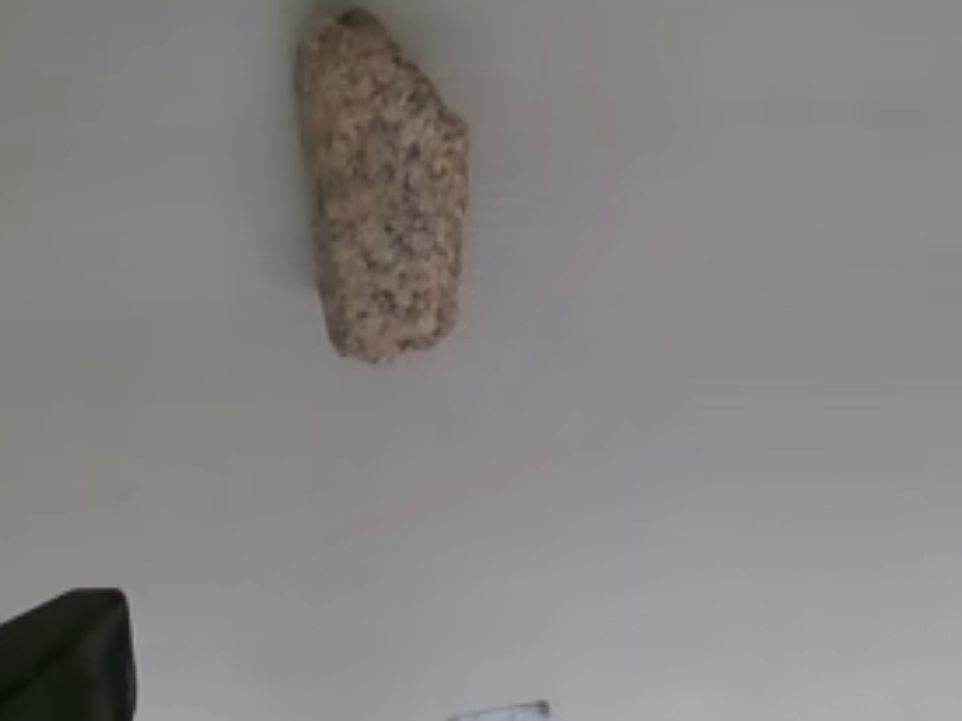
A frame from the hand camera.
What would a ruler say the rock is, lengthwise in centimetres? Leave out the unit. 6.8
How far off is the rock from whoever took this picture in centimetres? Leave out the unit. 26.4
